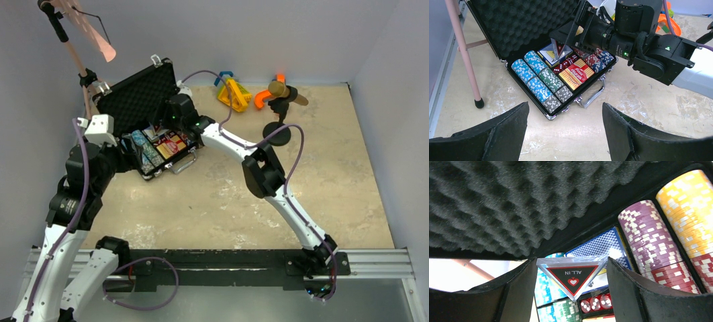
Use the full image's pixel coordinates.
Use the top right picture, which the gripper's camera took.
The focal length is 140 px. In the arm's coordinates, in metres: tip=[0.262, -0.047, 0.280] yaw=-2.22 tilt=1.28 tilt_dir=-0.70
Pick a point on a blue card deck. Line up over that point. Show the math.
Blue card deck: pixel (546, 53)
Where the gripper would land: (553, 132)
Error right in the picture ≈ -0.034 m
Error up in the picture ≈ 0.222 m
Picture right, in the arm's axes = (cos(yaw), sin(yaw)) = (cos(-2.22), sin(-2.22)) = (-0.605, -0.797)
Picture up, in the arm's axes = (-sin(yaw), cos(yaw)) = (0.797, -0.605)
Move = error right * picture right + error up * picture up = -0.034 * (-0.605, -0.797) + 0.222 * (0.797, -0.605) = (0.198, -0.107) m
New position = tip + move = (0.262, -0.047) + (0.198, -0.107) = (0.460, -0.154) m
Distance to move = sqrt(0.198^2 + (-0.107)^2) = 0.225 m
Lined up already (within 0.02 m)? 0.225 >= 0.02, so no
